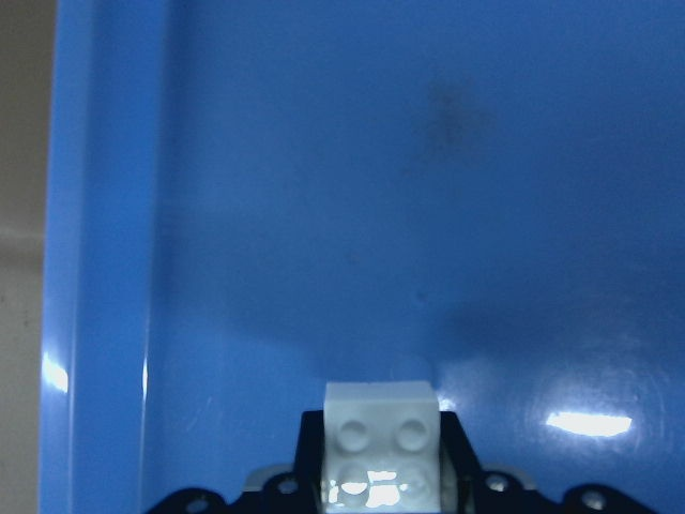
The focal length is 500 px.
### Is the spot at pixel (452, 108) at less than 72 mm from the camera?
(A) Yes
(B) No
(B) No

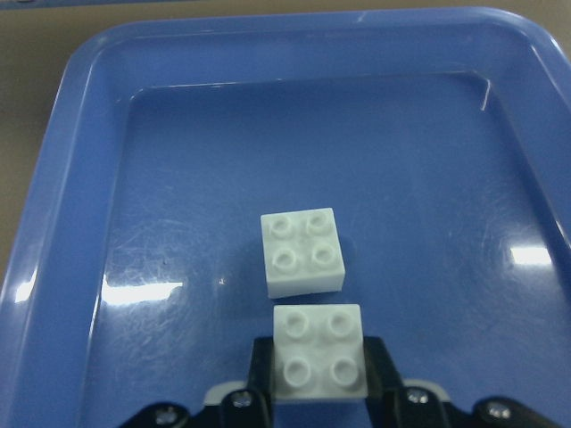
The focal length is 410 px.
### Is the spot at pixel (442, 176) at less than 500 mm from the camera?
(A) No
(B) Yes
(B) Yes

